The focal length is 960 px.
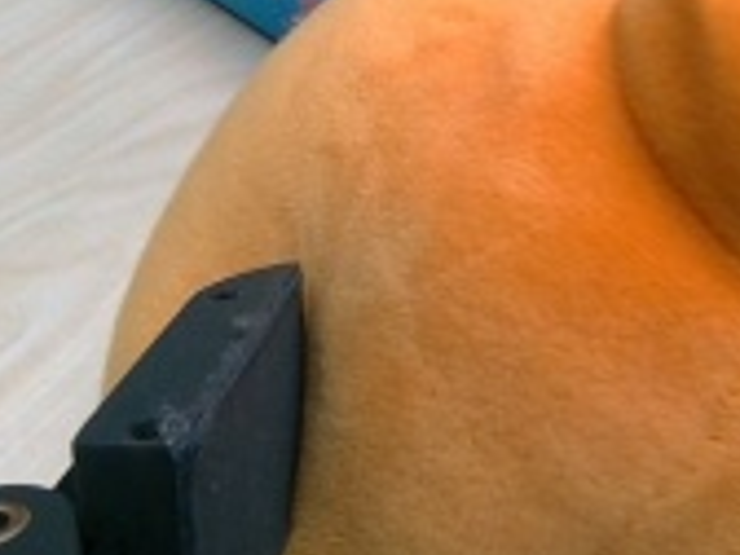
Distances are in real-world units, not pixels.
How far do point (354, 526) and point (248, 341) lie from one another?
0.020m

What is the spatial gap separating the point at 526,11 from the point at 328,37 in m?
0.023

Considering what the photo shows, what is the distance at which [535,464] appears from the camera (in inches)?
3.17

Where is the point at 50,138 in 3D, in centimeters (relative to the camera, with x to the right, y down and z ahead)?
(-8.6, -3.8, 27.6)

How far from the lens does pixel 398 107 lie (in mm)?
93

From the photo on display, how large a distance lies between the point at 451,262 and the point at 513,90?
0.017 metres

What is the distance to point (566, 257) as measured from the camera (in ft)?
0.268

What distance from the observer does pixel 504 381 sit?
0.083m

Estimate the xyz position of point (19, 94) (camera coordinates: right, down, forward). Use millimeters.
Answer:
(-99, -53, 290)

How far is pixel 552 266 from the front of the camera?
82 mm

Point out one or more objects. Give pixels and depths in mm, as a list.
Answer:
- plush toy (561,288): 81 mm

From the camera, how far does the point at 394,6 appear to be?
0.099 m

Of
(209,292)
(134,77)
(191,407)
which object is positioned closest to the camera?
(191,407)

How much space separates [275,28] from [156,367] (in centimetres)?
24.7

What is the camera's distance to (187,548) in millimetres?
69

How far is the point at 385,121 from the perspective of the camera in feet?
0.305

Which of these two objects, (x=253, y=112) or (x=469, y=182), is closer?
(x=469, y=182)

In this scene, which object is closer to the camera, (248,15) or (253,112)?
(253,112)
